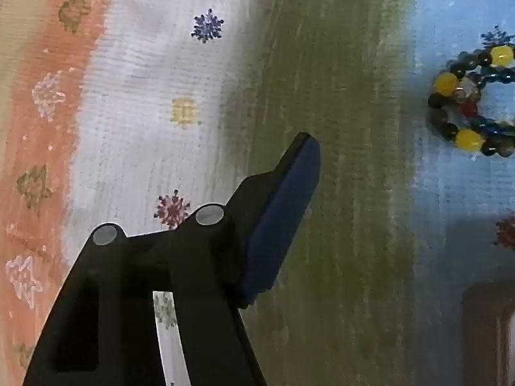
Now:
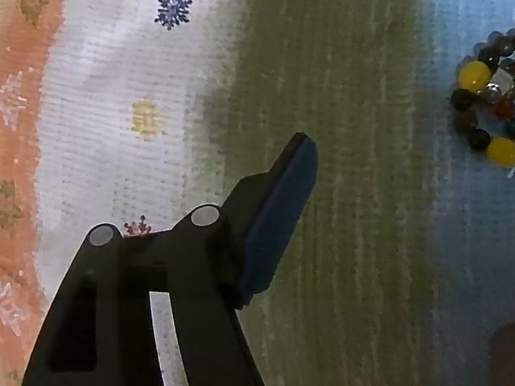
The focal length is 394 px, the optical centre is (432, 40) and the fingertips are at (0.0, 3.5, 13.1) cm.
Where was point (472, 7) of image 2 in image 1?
[446, 33]
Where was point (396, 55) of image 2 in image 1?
[386, 67]
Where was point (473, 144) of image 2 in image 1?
[445, 134]
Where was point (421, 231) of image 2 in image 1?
[405, 199]
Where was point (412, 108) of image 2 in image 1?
[398, 106]
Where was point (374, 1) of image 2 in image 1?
[370, 26]
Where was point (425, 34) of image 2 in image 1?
[409, 52]
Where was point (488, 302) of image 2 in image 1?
[459, 264]
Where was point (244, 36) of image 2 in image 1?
[268, 50]
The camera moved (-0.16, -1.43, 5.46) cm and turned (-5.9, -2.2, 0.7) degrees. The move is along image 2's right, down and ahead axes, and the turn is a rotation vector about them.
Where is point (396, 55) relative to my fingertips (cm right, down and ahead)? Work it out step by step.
Match in image 1: (386, 67)
Lens distortion: small
With the camera's turn undone = (386, 67) rotated by (5.9, 2.2, -0.7) degrees = (401, 27)
Parallax in y = 27 - 55 = -28 px
Pixels from centre = 27 - 40 = -13 px
Depth = (focal length * move down - pixels from centre * move ahead) / parallax = (394 * (-1.43) - (-13) * 5.46) / (-28) = (-563.42 - (-70.98)) / (-28) = -492.44 / (-28) = 17.6 cm
Right of the camera = (x - centre x) * depth / focal length = (396 - 432) * 17.6 / 394 = -1.6 cm
Down from the camera = (y - centre y) * depth / focal length = (55 - 40) * 17.6 / 394 = 0.7 cm
From the fingertips = (right, down, depth) - fingertips = (-1.6, 0.7, 17.6) - (0.0, 3.5, 13.1) = (-1.6, -2.8, 4.5) cm
Between the fingers? no
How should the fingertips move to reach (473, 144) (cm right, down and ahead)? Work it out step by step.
Match in image 1: (445, 134)
Lens distortion: small
With the camera's turn undone = (445, 134) rotated by (5.9, 2.2, -0.7) degrees = (461, 92)
Parallax in y = 92 - 144 = -52 px
Pixels from centre = 92 - 40 = 52 px
Depth = (focal length * move down - pixels from centre * move ahead) / parallax = (394 * (-1.43) - 52 * 5.46) / (-52) = (-563.42 - 283.92) / (-52) = -847.34 / (-52) = 16.3 cm
Right of the camera = (x - centre x) * depth / focal length = (473 - 432) * 16.3 / 394 = 1.7 cm
Down from the camera = (y - centre y) * depth / focal length = (144 - 40) * 16.3 / 394 = 4.3 cm
From the fingertips = (right, down, depth) - fingertips = (1.7, 4.3, 16.3) - (0.0, 3.5, 13.1) = (1.7, 0.8, 3.2) cm
Between the fingers? no
